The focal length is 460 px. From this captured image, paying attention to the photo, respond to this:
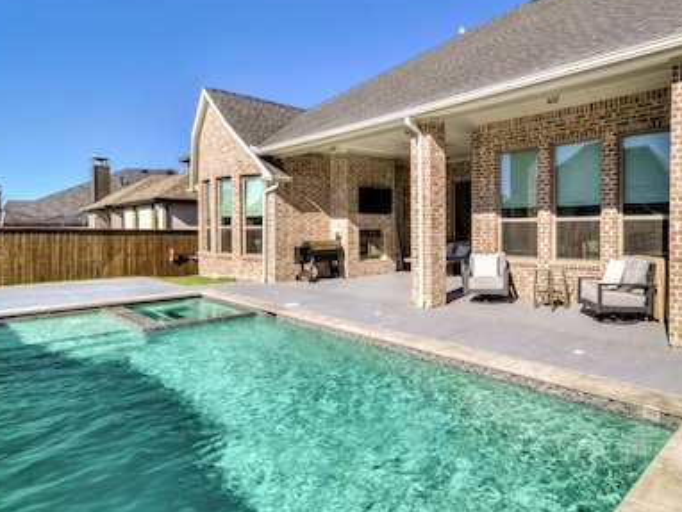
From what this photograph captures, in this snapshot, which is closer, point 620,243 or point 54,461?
point 54,461

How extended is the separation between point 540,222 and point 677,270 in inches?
133

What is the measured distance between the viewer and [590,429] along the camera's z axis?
3.72 metres

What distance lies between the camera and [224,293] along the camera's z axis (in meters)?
10.9

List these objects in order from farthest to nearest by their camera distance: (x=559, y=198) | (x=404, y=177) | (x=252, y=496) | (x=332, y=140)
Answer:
(x=404, y=177) → (x=332, y=140) → (x=559, y=198) → (x=252, y=496)

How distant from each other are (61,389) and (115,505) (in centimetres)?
274

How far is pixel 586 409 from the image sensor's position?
4.06 meters

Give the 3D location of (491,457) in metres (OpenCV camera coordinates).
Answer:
(1.16, 1.52, 3.47)

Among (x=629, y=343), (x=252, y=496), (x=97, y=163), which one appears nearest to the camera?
(x=252, y=496)

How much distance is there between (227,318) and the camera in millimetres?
8706

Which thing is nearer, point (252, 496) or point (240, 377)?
point (252, 496)

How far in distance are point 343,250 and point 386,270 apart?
5.55 feet

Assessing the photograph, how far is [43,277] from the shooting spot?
14.9m

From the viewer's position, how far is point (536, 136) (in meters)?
8.37

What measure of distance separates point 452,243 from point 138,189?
19.6m

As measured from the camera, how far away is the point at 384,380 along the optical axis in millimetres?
5229

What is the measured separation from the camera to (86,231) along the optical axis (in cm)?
1571

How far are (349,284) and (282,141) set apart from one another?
13.8 feet

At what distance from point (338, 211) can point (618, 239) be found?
7822 mm

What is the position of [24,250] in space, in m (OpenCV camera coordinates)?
(-9.38, -0.23, 14.53)

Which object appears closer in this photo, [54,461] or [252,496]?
[252,496]

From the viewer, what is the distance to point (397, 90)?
10173 mm

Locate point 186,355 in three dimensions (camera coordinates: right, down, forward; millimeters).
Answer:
(-2127, 1376, 6701)
